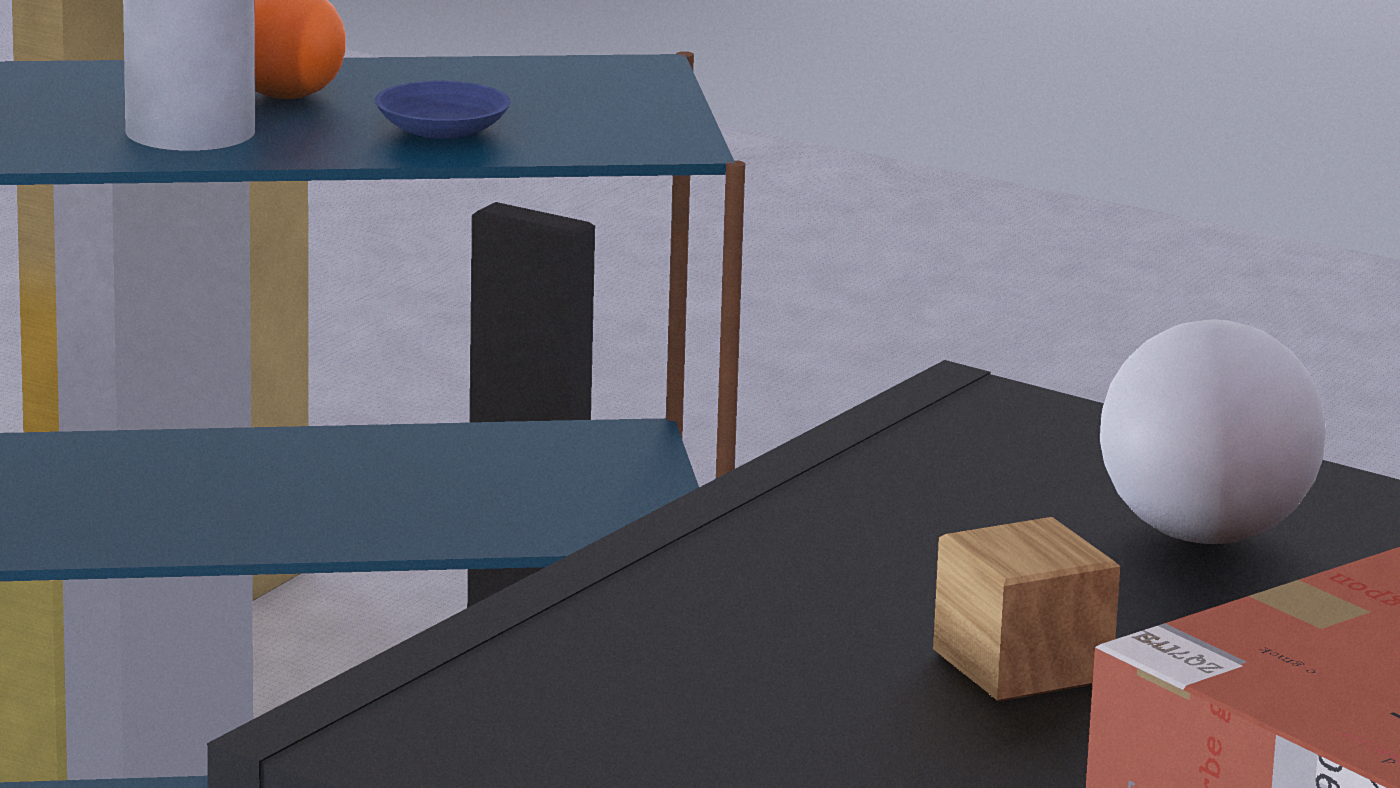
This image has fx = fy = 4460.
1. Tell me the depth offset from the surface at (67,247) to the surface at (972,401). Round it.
-2.3 metres
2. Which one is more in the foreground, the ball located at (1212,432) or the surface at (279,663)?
the ball located at (1212,432)
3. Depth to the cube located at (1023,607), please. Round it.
1.0 metres
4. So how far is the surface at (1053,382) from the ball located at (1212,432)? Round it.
4.0 metres
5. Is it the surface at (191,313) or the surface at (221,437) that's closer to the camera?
the surface at (221,437)
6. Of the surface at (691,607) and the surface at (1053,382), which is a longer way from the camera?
the surface at (1053,382)
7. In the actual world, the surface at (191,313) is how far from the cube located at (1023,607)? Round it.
2.6 metres
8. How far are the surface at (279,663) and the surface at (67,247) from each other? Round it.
0.9 metres
